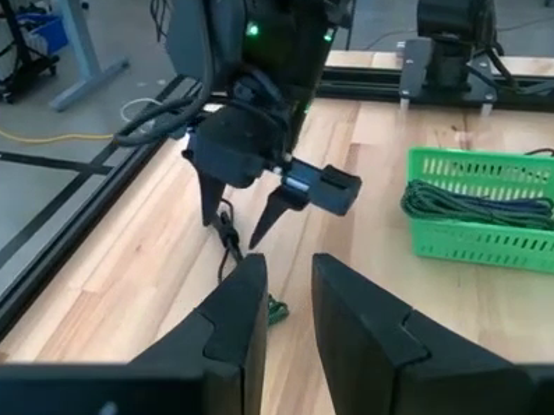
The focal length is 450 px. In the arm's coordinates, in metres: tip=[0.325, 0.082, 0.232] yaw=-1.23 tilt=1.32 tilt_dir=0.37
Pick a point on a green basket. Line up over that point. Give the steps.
Green basket: at (496, 175)
Where the gripper would land: below the picture
Offset right in the picture ~ 0.221 m
Offset up in the picture ~ 0.308 m
Picture right, in the arm's axes = (cos(yaw), sin(yaw)) = (cos(-1.23), sin(-1.23)) = (0.334, -0.942)
Picture up, in the arm's axes = (-sin(yaw), cos(yaw)) = (0.942, 0.334)
Move = offset right * picture right + offset up * picture up = 0.221 * (0.334, -0.942) + 0.308 * (0.942, 0.334) = (0.364, -0.105) m
New position = tip + move = (0.325, 0.082) + (0.364, -0.105) = (0.689, -0.023) m
Length of the move = sqrt(0.364**2 + (-0.105)**2) = 0.379 m
Lined up to begin with (within 0.02 m)? 0.379 >= 0.02, so no
